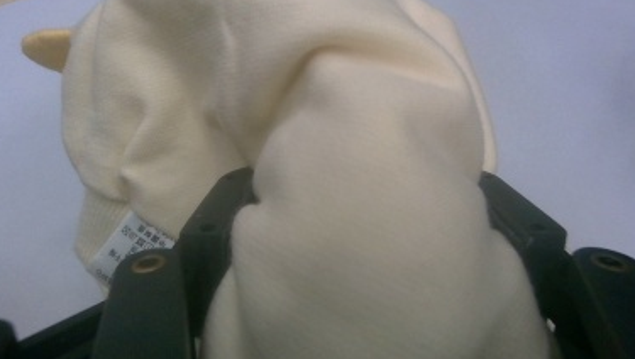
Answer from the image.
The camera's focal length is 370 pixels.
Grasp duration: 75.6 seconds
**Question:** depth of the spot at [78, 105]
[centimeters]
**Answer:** 10.5

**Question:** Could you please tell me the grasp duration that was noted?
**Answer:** The noted grasp duration is 75.6 seconds.

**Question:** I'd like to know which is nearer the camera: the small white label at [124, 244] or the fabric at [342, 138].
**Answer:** fabric

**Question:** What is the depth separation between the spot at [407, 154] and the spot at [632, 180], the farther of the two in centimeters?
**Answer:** 22.3

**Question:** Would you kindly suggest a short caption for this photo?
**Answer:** Robot gripper holding soft fabric

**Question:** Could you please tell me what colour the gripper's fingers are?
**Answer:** The gripper's fingers are black.

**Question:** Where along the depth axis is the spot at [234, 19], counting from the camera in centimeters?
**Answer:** 8.5

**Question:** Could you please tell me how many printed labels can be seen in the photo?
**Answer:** One printed label

